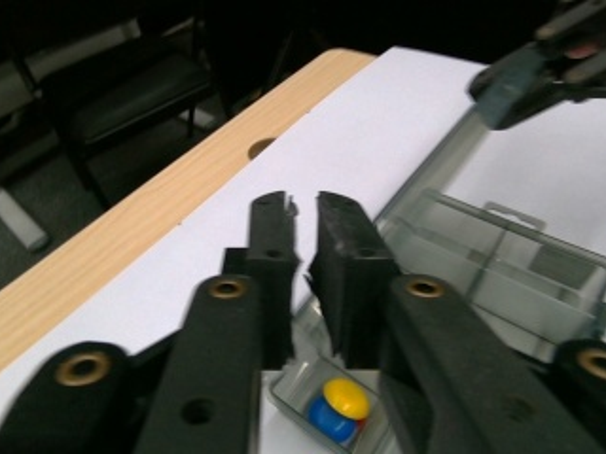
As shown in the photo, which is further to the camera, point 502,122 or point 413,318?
point 502,122

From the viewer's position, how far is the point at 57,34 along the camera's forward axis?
77.9cm

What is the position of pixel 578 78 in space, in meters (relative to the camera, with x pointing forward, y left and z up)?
(0.221, -0.142, 0.077)

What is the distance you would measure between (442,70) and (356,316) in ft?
1.664

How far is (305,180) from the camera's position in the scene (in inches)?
15.83

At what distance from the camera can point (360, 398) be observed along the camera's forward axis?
0.241m

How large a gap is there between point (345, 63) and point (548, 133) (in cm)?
28.9

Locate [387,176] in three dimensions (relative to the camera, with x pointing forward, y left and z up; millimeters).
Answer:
(397, -79, 48)

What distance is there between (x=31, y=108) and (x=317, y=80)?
172.1 centimetres

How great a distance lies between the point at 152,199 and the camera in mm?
435

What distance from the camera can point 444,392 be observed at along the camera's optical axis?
0.182ft

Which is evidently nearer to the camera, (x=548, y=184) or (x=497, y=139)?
(x=548, y=184)

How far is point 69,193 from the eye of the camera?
55.14 inches

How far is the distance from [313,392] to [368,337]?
0.658 ft

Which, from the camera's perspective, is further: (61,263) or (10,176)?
(10,176)

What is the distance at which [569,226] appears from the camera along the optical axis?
345 millimetres

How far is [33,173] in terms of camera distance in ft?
4.870
